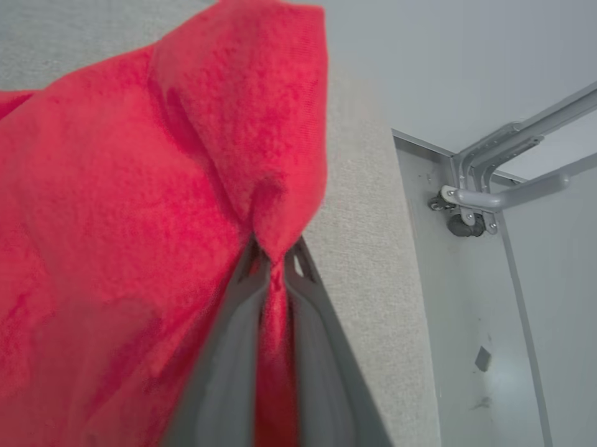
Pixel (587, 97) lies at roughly 27 inches from the camera.
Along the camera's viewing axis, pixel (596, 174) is 28 inches out.
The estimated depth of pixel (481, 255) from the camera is 34 inches.
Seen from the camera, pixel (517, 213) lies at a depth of 34 inches.
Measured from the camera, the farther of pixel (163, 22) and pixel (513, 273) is pixel (513, 273).
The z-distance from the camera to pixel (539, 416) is 30 inches.
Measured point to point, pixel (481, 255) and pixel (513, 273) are 4 inches apart.
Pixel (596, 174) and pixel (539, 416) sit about 24 inches from each other.
